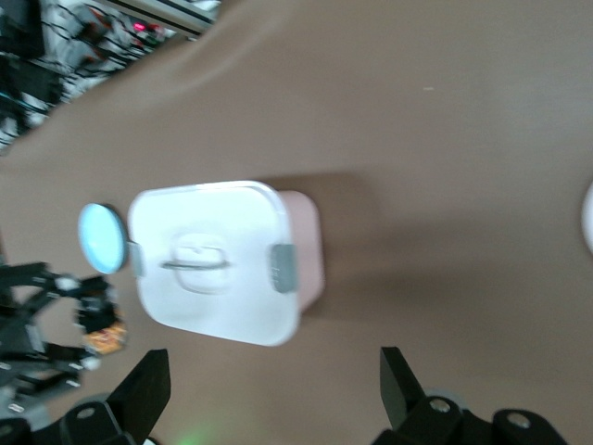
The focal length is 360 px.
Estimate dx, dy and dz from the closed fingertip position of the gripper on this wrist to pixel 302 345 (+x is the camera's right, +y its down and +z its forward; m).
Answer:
(0.018, 0.166, 0.502)

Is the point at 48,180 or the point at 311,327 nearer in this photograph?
the point at 311,327

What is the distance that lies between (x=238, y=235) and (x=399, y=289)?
261mm

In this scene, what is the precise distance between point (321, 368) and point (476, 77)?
0.53 m

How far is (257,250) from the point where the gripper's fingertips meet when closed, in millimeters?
332

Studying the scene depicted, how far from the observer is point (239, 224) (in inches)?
19.74

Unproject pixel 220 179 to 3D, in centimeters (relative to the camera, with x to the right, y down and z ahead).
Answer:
(-15.3, -8.8, 70.8)

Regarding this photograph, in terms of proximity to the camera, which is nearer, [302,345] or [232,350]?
[302,345]

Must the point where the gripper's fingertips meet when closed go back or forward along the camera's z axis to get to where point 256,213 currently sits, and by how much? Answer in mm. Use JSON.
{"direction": "forward", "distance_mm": 320}

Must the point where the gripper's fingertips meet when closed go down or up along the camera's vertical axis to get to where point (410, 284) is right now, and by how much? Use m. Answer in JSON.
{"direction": "down", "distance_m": 0.032}

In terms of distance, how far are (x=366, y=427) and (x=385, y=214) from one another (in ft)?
1.24

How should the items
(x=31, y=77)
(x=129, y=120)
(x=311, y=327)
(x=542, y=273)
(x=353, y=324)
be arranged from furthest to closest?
(x=31, y=77)
(x=129, y=120)
(x=311, y=327)
(x=353, y=324)
(x=542, y=273)

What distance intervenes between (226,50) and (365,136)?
1.042 feet

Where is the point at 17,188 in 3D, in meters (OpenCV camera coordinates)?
(-0.932, -0.117, 1.175)

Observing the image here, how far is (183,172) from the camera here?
2.485 feet

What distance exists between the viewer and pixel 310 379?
668mm

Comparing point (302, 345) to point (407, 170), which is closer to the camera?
point (407, 170)

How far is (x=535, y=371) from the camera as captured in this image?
476mm

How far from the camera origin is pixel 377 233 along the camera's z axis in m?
0.56

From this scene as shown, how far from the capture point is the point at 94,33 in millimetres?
784

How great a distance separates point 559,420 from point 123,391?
573mm

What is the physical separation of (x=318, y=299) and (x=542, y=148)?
0.40 meters

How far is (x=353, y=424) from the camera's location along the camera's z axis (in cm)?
63.4

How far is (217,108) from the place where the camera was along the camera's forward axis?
685mm

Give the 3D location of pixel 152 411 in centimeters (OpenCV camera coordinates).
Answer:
(-5.4, 6.9, 13.1)

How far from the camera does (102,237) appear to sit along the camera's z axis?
0.94 metres

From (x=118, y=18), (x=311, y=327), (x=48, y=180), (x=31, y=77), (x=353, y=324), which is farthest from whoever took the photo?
(x=48, y=180)
